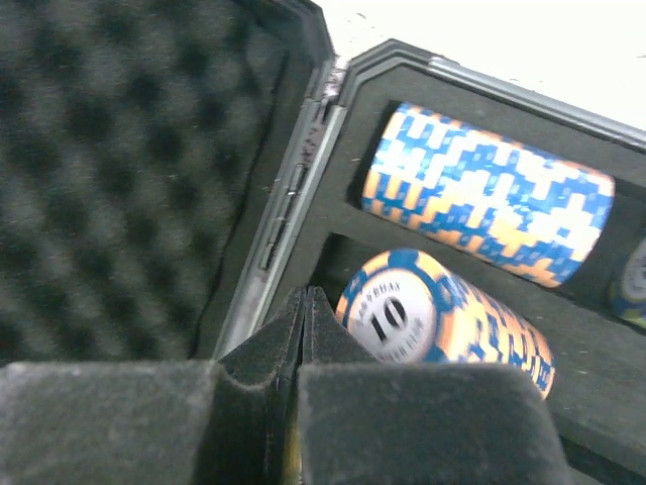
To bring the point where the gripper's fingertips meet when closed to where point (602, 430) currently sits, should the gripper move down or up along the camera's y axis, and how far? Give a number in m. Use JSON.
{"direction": "down", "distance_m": 0.051}

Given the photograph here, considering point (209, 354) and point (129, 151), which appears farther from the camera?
point (209, 354)

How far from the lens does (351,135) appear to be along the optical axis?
0.141m

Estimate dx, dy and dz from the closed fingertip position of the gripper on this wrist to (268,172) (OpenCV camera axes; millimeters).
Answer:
(-16, -47, 1)

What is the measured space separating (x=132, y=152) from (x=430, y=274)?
0.107m

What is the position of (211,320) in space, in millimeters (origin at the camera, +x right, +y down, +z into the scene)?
(-48, 31, 165)

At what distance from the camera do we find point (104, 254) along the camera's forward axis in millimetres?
142

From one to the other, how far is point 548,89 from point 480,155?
0.268 ft

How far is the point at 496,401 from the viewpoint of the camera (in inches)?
1.22

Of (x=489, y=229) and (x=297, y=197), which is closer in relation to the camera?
(x=489, y=229)

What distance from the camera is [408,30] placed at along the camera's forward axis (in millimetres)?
179

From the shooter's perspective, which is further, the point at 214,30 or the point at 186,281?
the point at 186,281

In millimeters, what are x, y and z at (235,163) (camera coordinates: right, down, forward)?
(-35, -32, 153)

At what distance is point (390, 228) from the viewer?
0.460ft

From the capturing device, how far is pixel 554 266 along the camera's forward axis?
11.6 centimetres

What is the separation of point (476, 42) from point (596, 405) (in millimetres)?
156

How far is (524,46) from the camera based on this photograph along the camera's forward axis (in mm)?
168

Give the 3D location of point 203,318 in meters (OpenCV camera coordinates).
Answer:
(-0.052, 0.031, 0.167)

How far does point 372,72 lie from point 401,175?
0.041 meters

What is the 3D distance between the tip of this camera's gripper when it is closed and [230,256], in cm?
3.8

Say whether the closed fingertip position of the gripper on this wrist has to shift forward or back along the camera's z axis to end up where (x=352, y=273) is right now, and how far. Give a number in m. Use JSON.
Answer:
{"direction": "forward", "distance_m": 0.019}

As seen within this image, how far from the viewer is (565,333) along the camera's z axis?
0.423 ft

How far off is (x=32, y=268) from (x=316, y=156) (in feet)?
0.345

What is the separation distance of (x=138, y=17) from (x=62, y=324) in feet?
0.361

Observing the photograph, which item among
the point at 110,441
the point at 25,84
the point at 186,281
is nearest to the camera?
the point at 110,441

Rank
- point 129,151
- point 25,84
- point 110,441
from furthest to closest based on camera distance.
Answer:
point 129,151 → point 25,84 → point 110,441

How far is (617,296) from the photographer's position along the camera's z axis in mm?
131
